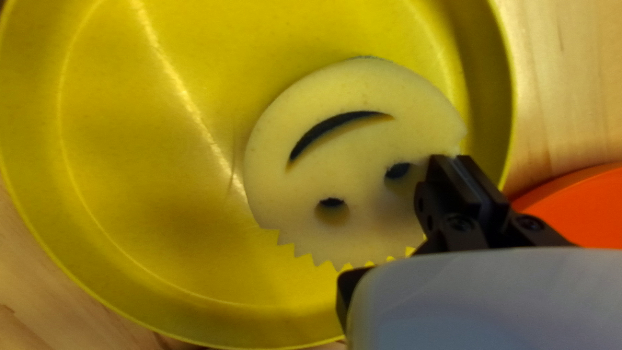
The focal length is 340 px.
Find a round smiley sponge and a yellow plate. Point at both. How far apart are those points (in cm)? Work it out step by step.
Round smiley sponge: pixel (353, 128), depth: about 14.5 cm
Yellow plate: pixel (143, 79), depth: about 17.1 cm
Difference in the image plane: about 10.5 cm
Depth difference = 17.1 - 14.5 = 2.6 cm
Straight-line distance = sqrt(difference in the image plane^2 + depth difference^2) = sqrt(10.5^2 + 2.6^2) = 10.8 cm
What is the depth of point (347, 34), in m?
0.169
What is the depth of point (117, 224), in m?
0.201
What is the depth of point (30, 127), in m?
0.166
